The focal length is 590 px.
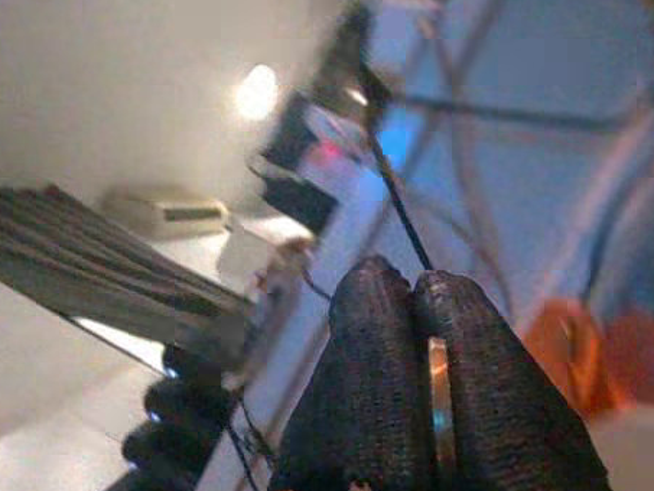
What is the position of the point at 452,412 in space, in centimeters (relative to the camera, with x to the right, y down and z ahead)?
(1.4, 1.9, 6.5)

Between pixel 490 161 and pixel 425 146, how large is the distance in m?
0.06

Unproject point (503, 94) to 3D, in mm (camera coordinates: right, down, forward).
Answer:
(151, -130, 492)

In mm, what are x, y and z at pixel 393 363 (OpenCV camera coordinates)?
(8, 14, 68)

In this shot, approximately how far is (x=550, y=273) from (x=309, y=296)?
8.62 inches

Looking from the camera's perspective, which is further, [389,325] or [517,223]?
[517,223]

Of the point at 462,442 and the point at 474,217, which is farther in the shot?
the point at 474,217

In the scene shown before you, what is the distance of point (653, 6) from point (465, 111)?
0.17 meters

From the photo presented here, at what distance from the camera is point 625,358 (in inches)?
13.08

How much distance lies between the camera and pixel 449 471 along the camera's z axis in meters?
0.06

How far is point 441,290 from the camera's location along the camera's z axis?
8.3cm

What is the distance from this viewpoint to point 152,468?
0.67m

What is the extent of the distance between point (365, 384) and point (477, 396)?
1.2 centimetres

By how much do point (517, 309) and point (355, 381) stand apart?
47.4 centimetres

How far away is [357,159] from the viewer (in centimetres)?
56.7

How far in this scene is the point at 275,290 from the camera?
520mm

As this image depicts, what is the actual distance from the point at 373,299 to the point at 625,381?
29.4 centimetres

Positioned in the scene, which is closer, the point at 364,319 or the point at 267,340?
the point at 364,319

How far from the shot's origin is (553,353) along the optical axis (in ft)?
1.17

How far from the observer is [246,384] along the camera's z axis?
0.57 meters

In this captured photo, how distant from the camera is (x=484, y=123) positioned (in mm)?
499
